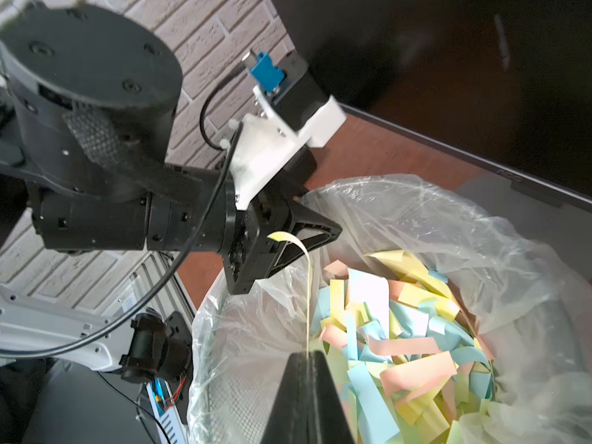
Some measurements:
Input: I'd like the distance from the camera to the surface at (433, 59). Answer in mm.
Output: around 236 mm
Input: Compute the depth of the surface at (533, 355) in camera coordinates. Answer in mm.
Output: around 139 mm
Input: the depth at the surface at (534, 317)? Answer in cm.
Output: around 14.1 cm
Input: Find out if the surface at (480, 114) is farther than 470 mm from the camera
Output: no
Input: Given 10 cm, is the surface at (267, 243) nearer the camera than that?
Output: no
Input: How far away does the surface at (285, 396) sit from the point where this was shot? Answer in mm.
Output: around 73 mm
